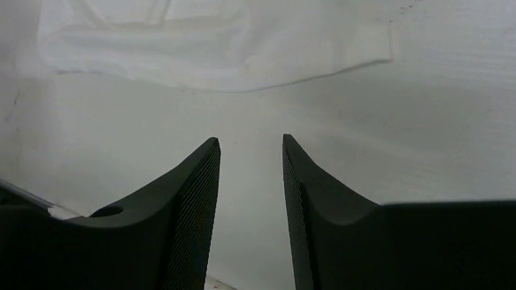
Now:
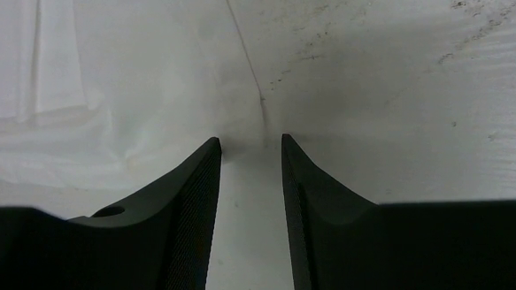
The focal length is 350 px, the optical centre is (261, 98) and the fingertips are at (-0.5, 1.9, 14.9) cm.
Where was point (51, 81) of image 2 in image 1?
out of view
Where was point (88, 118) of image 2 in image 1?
[221, 26]
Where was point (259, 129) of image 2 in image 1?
[383, 46]
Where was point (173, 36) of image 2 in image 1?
out of view
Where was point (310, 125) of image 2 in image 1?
[428, 47]
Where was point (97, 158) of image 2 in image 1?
[218, 63]
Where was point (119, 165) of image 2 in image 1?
[237, 70]
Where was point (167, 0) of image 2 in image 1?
out of view
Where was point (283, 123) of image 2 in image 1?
[405, 43]
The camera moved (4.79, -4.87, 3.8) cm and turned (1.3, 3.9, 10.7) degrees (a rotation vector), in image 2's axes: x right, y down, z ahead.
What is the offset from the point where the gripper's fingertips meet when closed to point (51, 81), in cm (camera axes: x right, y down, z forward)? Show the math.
Same point in image 1: out of view, so can't triangulate
Estimated depth ~ 21.2 cm
Right of the camera ~ -12.9 cm
Down from the camera ~ -1.0 cm
From the fingertips = (right, down, depth) - fingertips = (-12.9, -1.0, 21.2) - (-0.5, 1.9, 14.9) = (-12.4, -2.9, 6.3) cm
Would closing now pinch that exact spot? no
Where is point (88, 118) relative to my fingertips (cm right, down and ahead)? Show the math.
Same point in image 1: (221, 26)
Lens distortion: small
With the camera's turn undone = (221, 26) rotated by (-1.3, -3.9, -10.7) degrees = (185, 44)
Disparity in x = 185 - 88 = 97 px
Pixels from centre = 185 - 261 = -76 px
Depth = (focal length * move right - pixels from centre * move ahead) / disparity = (350 * 4.79 - (-76) * 3.8) / 97 = (1676.5 - (-288.8)) / 97 = 1965.3 / 97 = 20.3 cm
Right of the camera = (x - centre x) * depth / focal length = (88 - 261) * 20.3 / 350 = -10.0 cm
Down from the camera = (y - centre y) * depth / focal length = (118 - 98) * 20.3 / 350 = 1.2 cm
From the fingertips = (right, down, depth) - fingertips = (-10.0, 1.2, 20.3) - (-0.5, 1.9, 14.9) = (-9.5, -0.7, 5.4) cm
Would closing now pinch that exact spot? no
